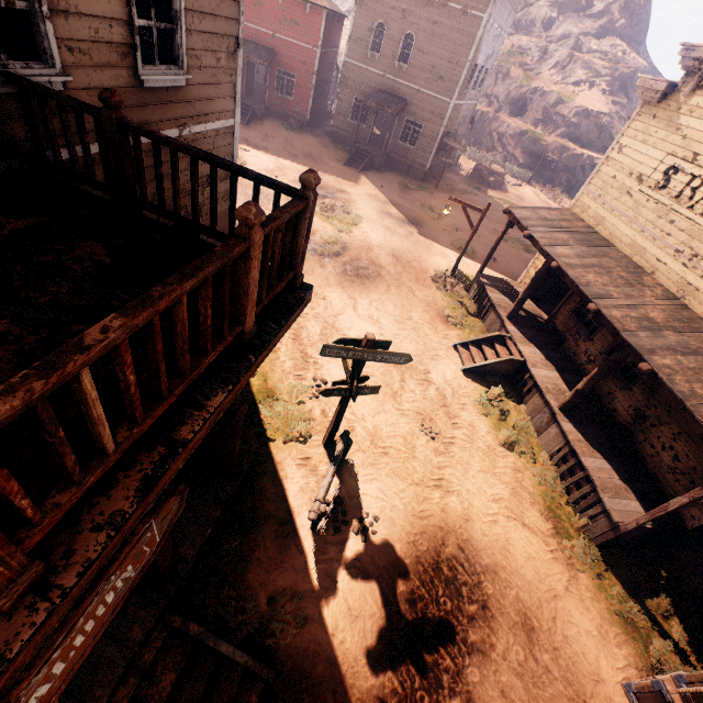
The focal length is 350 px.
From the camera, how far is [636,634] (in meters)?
6.89

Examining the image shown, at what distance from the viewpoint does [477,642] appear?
6090mm

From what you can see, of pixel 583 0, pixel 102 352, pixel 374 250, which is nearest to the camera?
pixel 102 352

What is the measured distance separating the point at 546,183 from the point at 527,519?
37.5 metres

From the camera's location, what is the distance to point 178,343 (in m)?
2.05

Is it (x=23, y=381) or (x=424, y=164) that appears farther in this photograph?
(x=424, y=164)

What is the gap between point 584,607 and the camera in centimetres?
700

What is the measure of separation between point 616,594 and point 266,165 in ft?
72.6

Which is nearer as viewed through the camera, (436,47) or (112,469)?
(112,469)

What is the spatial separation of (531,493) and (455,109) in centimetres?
2426

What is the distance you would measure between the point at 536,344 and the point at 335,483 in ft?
27.6

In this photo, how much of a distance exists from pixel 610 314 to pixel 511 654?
284 inches

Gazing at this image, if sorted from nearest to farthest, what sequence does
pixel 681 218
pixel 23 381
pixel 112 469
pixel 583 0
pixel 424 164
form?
pixel 23 381 → pixel 112 469 → pixel 681 218 → pixel 424 164 → pixel 583 0

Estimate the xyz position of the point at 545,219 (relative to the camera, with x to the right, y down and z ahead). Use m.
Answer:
(6.65, -4.54, 12.05)

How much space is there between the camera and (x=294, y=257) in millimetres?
3389

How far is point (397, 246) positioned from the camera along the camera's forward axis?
54.8 feet

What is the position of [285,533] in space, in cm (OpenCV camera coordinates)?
(-123, 336, 650)

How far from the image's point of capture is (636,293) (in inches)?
349

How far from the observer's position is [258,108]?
2450 centimetres

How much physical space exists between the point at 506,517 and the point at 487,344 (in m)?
5.73

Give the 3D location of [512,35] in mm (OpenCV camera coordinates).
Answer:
(20344, -39924, 44438)

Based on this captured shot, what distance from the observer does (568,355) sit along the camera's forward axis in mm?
11805
